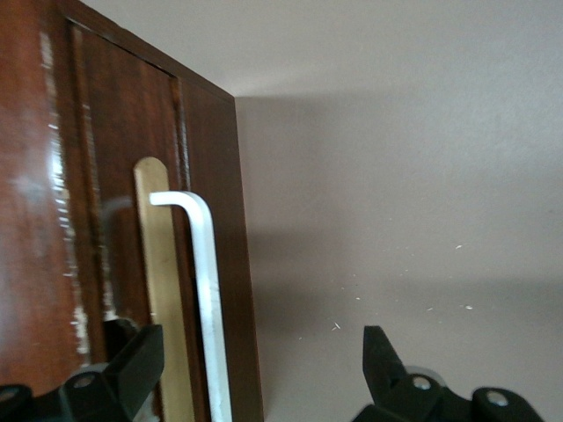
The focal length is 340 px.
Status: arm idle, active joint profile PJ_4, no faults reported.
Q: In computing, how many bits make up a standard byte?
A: Eight bits
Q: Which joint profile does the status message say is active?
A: PJ_4
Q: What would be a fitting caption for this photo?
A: A robot gripper is near a dark wooden door with a pale handle, beside a plain wall.
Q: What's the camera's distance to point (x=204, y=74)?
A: around 345 mm
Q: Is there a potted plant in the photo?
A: No, there isn't.
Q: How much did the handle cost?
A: Can't tell from the photo.
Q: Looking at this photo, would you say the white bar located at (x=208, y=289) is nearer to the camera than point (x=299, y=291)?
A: yes
